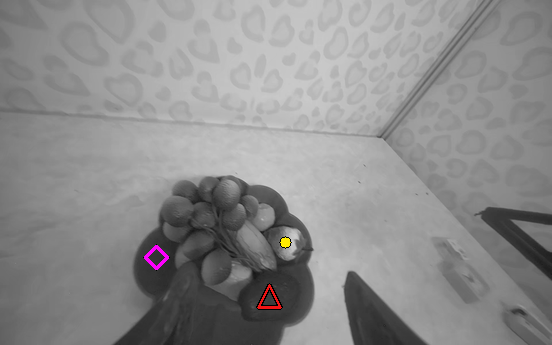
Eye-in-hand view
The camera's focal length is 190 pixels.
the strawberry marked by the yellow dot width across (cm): 5.1
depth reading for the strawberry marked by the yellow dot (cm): 30.2
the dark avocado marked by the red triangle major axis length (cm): 8.4
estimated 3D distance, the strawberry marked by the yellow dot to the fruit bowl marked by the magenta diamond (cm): 18.4
